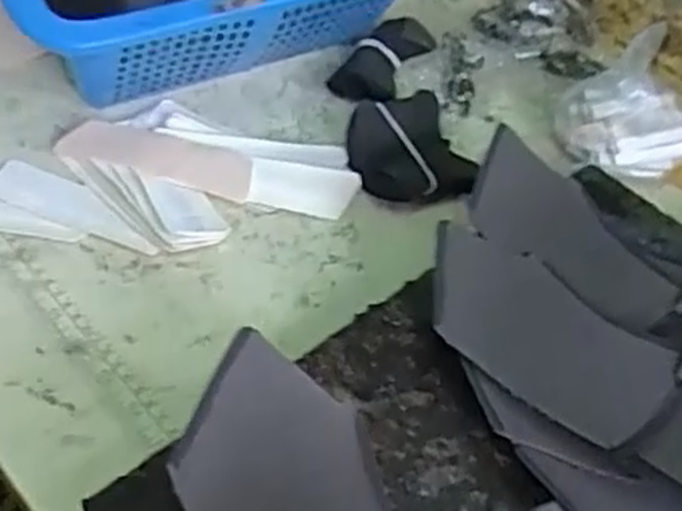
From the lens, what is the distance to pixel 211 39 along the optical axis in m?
0.529

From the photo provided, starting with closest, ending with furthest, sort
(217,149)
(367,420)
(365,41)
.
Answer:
1. (367,420)
2. (217,149)
3. (365,41)

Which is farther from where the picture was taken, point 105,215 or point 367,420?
point 105,215

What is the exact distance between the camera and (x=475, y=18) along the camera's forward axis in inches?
26.06

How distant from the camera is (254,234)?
19.76 inches

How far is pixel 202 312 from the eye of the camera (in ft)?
1.517

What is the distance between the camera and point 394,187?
510 millimetres

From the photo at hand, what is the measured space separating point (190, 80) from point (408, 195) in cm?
17.7

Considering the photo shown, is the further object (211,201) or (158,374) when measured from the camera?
(211,201)

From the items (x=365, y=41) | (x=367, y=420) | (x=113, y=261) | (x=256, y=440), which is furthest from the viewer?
(x=365, y=41)

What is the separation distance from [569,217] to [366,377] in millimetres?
143

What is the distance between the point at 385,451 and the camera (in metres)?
0.388

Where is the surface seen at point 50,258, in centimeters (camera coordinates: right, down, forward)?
(-16.3, 0.2, 48.3)

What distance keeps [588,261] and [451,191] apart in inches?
4.46

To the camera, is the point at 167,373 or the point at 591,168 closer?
the point at 167,373

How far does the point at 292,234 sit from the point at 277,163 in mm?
56

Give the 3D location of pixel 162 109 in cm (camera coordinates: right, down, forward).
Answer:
(-11.9, -9.7, 57.1)

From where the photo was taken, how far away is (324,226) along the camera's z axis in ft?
1.665

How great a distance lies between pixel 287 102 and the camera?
0.587 metres

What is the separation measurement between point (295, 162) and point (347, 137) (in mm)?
37

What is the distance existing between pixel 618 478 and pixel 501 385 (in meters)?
0.065

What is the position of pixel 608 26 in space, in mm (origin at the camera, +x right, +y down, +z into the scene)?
(217, -186, 682)

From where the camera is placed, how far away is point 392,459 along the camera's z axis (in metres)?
0.387
